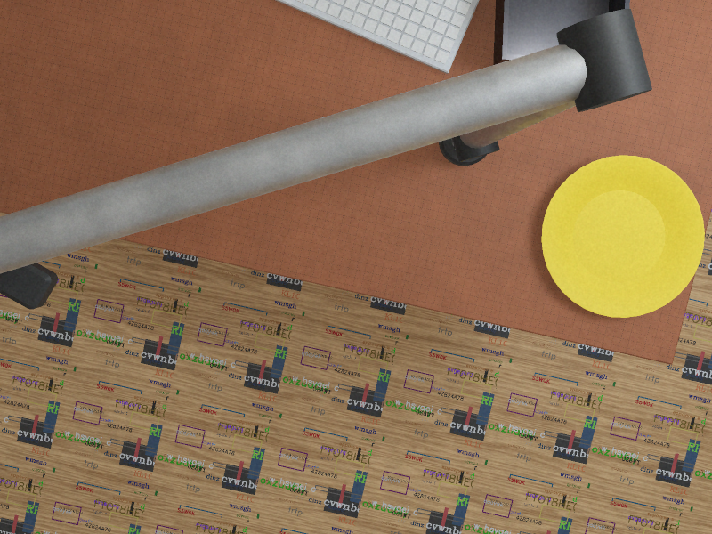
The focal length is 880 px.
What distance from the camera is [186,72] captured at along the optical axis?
131.1 cm

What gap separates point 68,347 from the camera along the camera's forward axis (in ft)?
6.75

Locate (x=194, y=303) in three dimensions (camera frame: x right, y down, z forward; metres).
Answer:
(-0.375, 0.084, 2.047)

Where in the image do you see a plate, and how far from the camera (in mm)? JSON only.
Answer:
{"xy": [623, 236], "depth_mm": 1314}

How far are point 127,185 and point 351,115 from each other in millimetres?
186

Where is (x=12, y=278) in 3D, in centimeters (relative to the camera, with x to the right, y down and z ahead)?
(-33.6, 1.1, 86.4)

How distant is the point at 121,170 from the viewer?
1321 millimetres

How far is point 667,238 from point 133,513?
1398 millimetres

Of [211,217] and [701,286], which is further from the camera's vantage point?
[701,286]

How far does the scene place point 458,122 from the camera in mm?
677

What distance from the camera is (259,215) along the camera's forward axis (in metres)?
1.32

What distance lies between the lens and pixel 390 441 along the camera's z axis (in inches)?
81.18

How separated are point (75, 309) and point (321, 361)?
1.922ft

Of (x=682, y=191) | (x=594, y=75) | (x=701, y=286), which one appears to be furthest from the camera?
(x=701, y=286)

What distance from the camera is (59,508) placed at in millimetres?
2083

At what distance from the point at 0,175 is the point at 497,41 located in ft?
2.50

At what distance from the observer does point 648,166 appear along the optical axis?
1.29 meters

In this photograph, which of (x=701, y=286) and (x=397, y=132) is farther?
(x=701, y=286)
